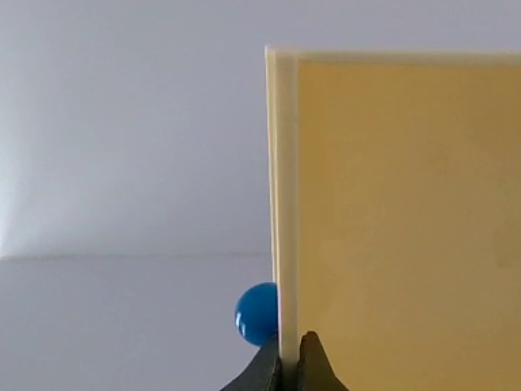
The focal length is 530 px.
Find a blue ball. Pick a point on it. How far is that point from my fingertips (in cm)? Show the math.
Where the fingertips would meet: at (295, 335), depth: about 14.9 cm
Blue ball: at (257, 319), depth: about 15.0 cm
Forward = object depth - fingertip depth = 15.0 - 14.9 = 0.1 cm
Right of the fingertips: about -1.1 cm
Down from the fingertips: about -0.4 cm
Straight-line distance = sqrt(forward^2 + right^2 + down^2) = sqrt(0.1^2 + (-1.1)^2 + (-0.4)^2) = 1.2 cm
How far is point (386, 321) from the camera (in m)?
0.195
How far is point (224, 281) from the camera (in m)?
0.784
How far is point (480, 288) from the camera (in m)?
0.198
